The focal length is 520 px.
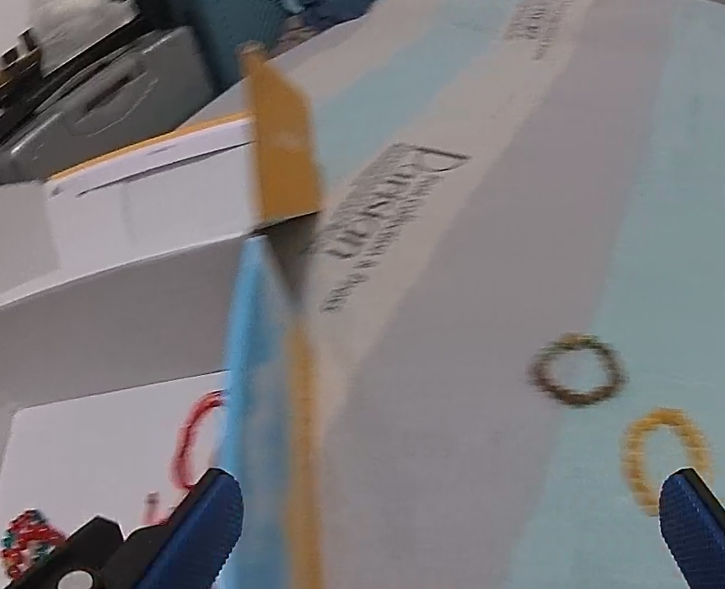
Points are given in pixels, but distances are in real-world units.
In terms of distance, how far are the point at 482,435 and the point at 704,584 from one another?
0.239 meters

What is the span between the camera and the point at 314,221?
522mm

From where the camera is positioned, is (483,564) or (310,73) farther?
(310,73)

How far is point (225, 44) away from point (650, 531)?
41.55 inches

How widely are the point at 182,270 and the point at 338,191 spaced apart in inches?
10.24

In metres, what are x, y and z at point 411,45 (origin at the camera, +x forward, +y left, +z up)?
(0.832, -0.070, 0.434)

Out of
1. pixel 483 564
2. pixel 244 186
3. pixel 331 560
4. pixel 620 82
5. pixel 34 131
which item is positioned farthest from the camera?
pixel 34 131

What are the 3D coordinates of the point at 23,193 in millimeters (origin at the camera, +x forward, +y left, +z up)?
(509, 405, 123)

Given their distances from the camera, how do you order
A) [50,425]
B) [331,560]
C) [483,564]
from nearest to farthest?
1. [483,564]
2. [331,560]
3. [50,425]

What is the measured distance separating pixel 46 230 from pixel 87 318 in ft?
0.939

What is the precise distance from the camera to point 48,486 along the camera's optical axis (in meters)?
0.363

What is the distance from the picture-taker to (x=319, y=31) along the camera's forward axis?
103.4cm

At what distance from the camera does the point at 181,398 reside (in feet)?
1.278

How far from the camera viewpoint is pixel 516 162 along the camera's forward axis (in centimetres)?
52.4

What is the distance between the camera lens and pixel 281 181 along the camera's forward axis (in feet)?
1.229

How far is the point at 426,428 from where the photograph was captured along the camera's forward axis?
322mm

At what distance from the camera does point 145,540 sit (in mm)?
82

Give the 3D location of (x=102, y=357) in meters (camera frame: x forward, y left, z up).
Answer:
(0.384, 0.214, -0.046)

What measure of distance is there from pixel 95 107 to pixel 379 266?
668 millimetres

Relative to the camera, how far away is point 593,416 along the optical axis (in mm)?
296

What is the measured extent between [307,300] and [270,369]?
150 millimetres

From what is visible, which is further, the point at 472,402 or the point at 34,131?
the point at 34,131

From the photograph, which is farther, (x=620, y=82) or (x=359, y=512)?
(x=620, y=82)
